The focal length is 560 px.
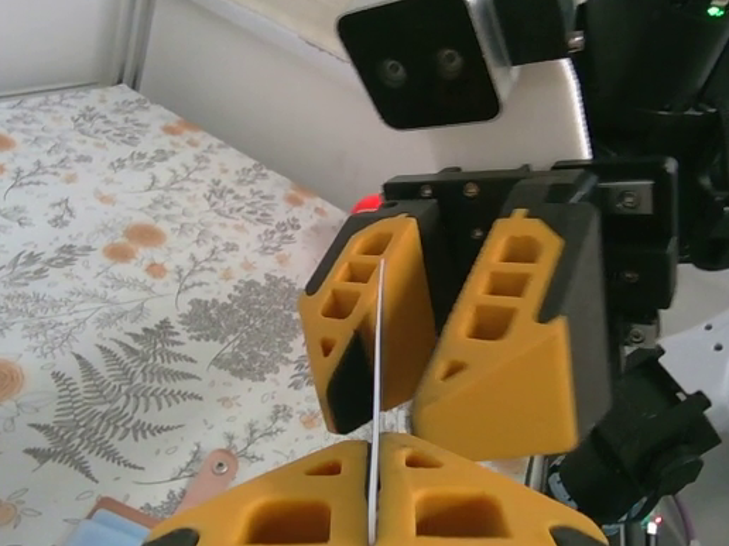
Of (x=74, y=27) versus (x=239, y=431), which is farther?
(x=74, y=27)

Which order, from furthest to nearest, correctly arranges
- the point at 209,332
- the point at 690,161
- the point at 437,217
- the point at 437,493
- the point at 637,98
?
1. the point at 209,332
2. the point at 690,161
3. the point at 637,98
4. the point at 437,217
5. the point at 437,493

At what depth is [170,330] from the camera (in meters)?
0.467

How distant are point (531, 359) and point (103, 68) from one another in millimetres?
908

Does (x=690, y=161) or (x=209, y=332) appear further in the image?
(x=209, y=332)

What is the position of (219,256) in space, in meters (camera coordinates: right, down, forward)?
(-0.150, -0.018, 0.573)

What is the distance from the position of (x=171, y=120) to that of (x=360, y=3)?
0.696 meters

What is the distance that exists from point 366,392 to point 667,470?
337 millimetres

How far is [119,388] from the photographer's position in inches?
15.86

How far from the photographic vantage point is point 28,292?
17.35 inches

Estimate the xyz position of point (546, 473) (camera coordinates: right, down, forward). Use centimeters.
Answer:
(16.1, 17.8, 49.6)

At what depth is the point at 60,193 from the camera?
1.815 ft

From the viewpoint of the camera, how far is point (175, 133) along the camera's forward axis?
2.472 feet

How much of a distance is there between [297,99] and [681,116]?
0.698 m

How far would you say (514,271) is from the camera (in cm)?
13.5

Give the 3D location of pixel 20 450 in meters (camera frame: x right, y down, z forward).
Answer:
(-0.212, 0.110, 0.342)

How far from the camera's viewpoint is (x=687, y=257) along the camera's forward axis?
9.69 inches

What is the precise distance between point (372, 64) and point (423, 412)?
100 millimetres

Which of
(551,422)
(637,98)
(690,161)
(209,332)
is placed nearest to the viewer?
(551,422)

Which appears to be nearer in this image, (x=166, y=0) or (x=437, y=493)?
(x=437, y=493)

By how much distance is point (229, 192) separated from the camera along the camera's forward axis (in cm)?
68.0

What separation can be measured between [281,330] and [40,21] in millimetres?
555

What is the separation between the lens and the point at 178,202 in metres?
0.623
